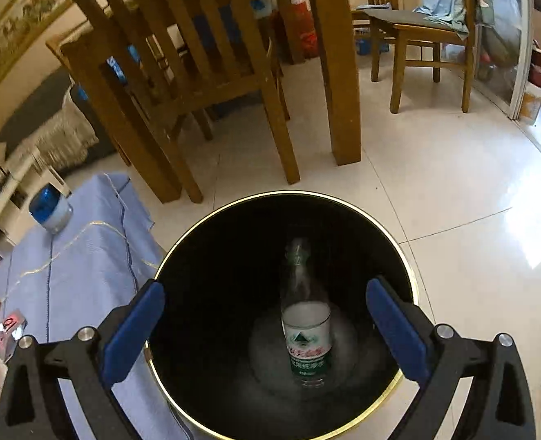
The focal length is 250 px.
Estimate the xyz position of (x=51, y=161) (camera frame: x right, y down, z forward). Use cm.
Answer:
(-169.4, -42.9, 134.9)

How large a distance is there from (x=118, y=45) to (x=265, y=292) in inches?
27.11

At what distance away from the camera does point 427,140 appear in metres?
0.86

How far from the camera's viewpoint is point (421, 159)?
2.654ft

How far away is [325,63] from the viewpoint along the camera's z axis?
60.1 centimetres

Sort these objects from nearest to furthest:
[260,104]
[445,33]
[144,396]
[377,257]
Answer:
[144,396] < [377,257] < [445,33] < [260,104]

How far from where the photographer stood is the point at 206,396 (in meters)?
0.20

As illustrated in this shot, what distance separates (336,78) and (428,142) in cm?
52.8

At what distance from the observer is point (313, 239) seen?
0.29 metres

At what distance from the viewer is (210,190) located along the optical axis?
38.15 inches

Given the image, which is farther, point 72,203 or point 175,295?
point 72,203

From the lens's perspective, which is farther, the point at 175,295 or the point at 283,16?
the point at 283,16

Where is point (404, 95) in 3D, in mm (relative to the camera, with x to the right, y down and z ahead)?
(719, -651, 1080)

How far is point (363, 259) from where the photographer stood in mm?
247

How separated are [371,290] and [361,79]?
152.4 centimetres

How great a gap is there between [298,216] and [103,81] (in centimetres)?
72.2

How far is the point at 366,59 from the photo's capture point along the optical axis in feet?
4.71

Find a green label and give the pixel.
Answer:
(307,340)
